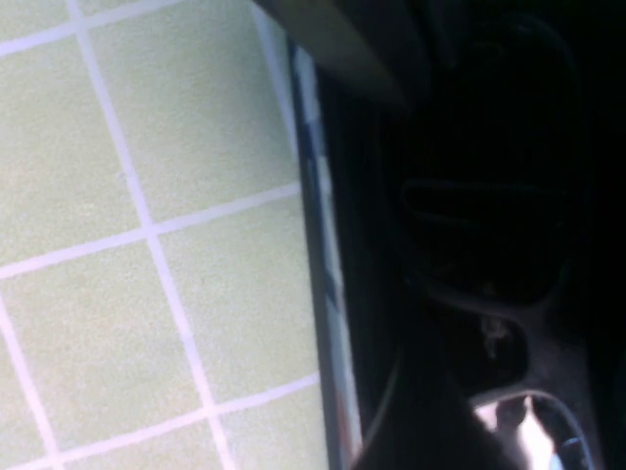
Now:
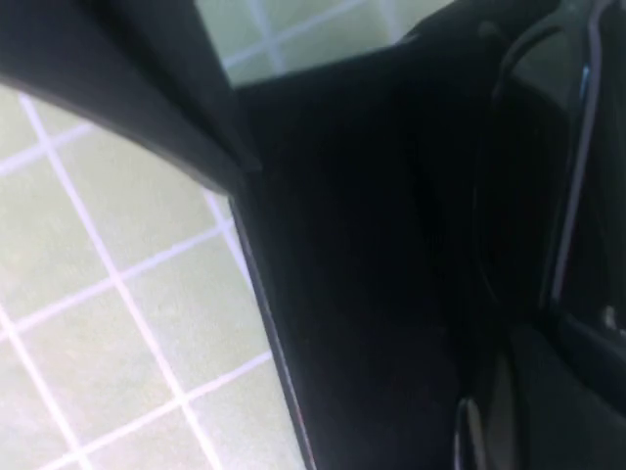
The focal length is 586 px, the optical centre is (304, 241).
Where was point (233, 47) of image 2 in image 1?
out of view
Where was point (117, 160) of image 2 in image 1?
[178, 59]
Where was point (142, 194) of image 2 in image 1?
[205, 116]
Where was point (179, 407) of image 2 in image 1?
[205, 421]
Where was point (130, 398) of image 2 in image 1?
[141, 397]
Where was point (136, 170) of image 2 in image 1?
[202, 80]
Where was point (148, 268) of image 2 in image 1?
[195, 224]
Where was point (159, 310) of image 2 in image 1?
[201, 285]
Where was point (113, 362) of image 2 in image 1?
[126, 346]
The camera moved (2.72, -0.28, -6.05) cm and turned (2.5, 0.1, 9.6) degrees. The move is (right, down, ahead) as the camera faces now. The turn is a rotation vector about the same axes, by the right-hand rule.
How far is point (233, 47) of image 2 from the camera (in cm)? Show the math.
In image 1: out of view, so can't triangulate
Depth by eye ~ 19.4 cm
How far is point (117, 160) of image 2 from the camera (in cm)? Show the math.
In image 1: (178, 59)
Lens distortion: small
Without the rotation = (178, 59) rotated by (-2.5, -0.1, -9.6) degrees = (152, 110)
Parallax in y = 110 - 160 = -50 px
Pixels from centre = 110 - 241 = -131 px
Depth = (focal length * move down - pixels from centre * move ahead) / parallax = (586 * (-0.28) - (-131) * (-6.05)) / (-50) = (-164.08 - 792.55) / (-50) = -956.63 / (-50) = 19.1 cm
